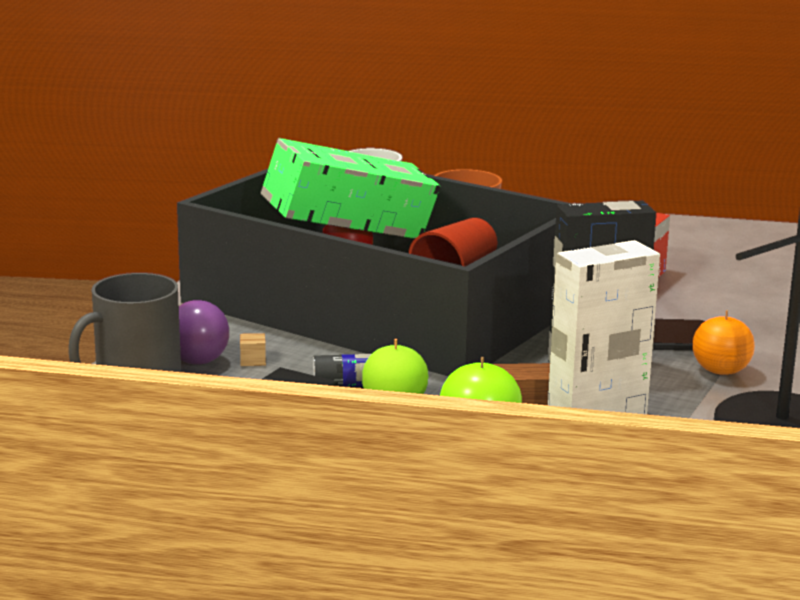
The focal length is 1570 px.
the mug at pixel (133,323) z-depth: 1.5 m.
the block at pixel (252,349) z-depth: 1.6 m.
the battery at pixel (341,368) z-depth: 1.6 m.
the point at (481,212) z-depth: 1.8 m.
